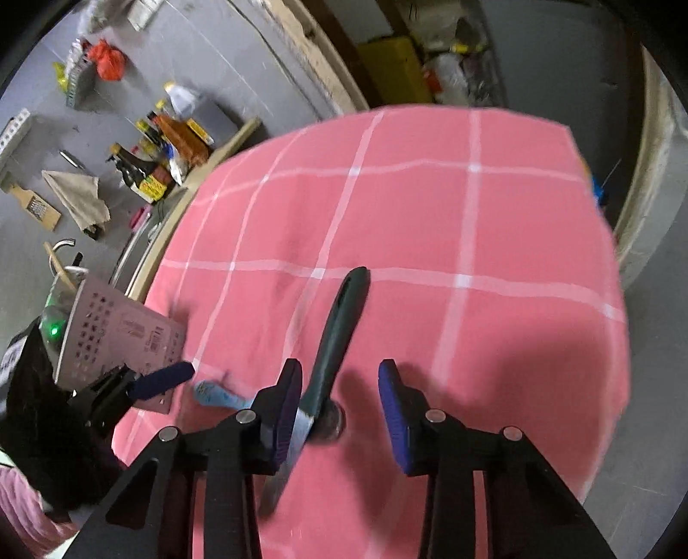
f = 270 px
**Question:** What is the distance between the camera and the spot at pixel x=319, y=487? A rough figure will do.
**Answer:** 13 cm

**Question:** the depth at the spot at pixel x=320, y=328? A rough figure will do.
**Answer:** 17 cm

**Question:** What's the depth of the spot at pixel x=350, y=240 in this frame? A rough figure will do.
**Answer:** 19 cm

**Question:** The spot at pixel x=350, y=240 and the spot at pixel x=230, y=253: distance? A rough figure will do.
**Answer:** 14 cm

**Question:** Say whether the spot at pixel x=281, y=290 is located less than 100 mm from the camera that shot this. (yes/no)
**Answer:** no

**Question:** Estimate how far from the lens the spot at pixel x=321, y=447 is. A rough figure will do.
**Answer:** 14 cm

